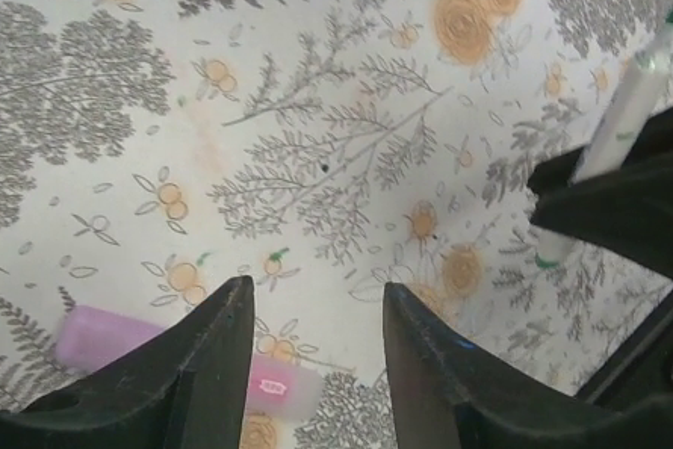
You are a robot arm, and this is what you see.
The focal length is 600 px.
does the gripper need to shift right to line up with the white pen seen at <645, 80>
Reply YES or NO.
YES

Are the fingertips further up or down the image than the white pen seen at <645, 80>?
down

